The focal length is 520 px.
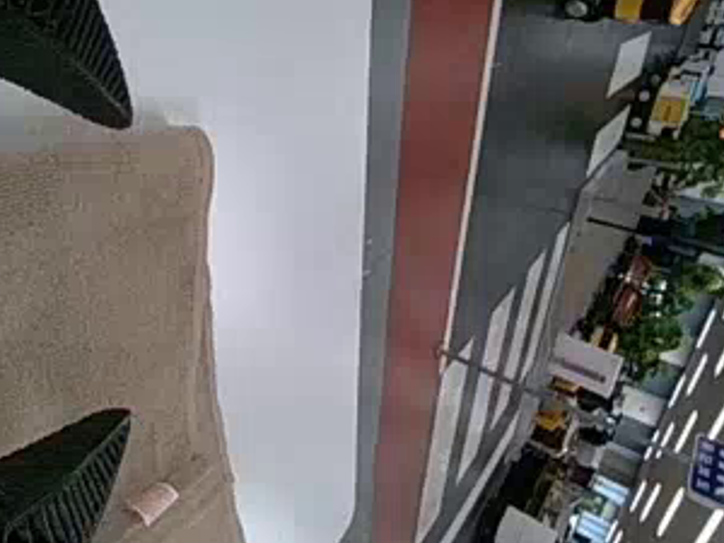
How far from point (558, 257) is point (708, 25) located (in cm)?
988.0

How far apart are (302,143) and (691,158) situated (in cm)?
884.5

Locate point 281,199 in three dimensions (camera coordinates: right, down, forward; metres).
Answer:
(-0.067, -0.060, 0.430)

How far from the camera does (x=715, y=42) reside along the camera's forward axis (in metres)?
12.314

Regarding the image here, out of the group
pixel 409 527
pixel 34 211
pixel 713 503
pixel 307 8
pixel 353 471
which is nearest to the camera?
pixel 34 211

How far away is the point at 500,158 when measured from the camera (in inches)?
138.58

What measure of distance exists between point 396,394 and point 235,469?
2.851 meters

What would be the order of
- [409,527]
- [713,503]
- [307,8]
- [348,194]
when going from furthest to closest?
[409,527] → [713,503] → [348,194] → [307,8]

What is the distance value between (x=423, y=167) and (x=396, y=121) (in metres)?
0.409

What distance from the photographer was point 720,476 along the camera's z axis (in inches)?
108.87

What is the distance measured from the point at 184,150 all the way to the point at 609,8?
401.3 cm

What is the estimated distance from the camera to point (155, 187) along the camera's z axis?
0.293m

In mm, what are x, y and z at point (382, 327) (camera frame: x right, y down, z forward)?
(103, 289, 2735)

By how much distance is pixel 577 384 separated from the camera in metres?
7.375

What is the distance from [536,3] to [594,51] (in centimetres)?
200.6

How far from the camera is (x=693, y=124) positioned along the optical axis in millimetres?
8252

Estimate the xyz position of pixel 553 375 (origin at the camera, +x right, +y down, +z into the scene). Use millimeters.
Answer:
(2874, 1561, 7961)

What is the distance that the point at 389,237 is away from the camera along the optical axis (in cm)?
248.0

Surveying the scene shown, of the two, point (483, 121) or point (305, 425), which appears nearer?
point (305, 425)

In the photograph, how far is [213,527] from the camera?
1.540 ft

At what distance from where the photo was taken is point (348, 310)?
1.920 feet

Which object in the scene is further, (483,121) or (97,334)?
(483,121)

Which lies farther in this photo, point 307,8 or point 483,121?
point 483,121
